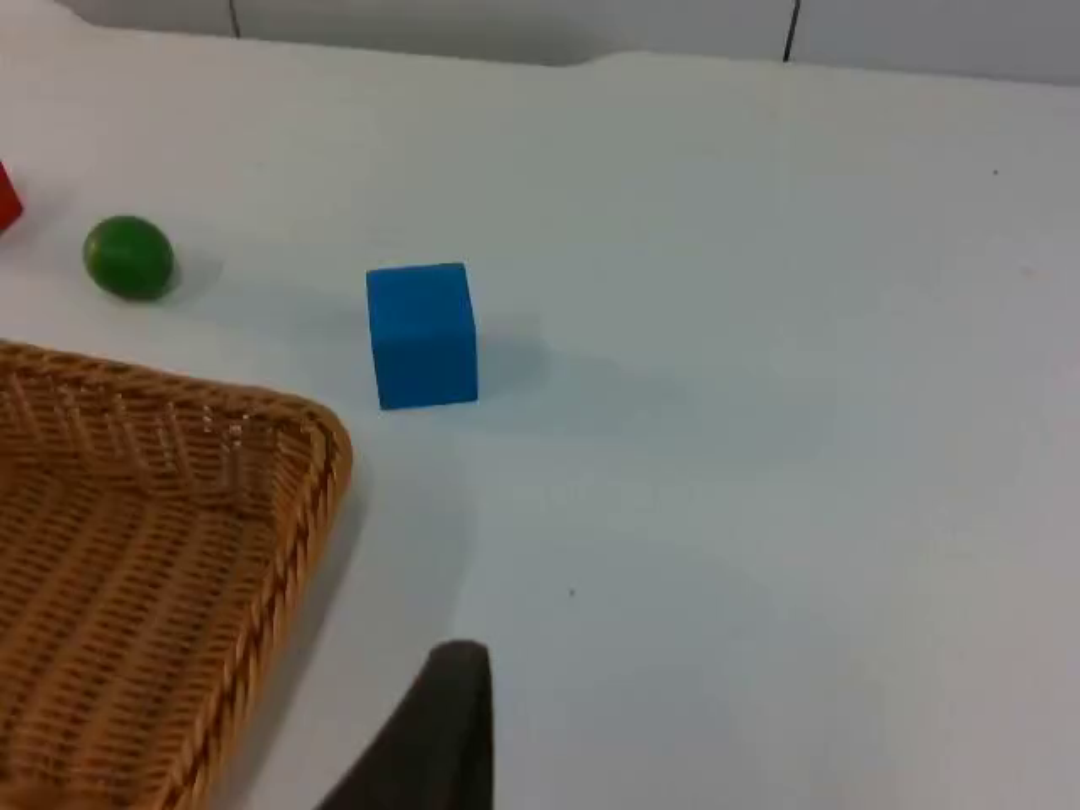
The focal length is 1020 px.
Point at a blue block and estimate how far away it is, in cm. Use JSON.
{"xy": [419, 334], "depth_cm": 47.9}
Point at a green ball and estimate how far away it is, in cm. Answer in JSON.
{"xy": [129, 255], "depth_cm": 52.8}
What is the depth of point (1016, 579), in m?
0.46
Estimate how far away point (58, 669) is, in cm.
40.5
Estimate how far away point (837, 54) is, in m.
0.73
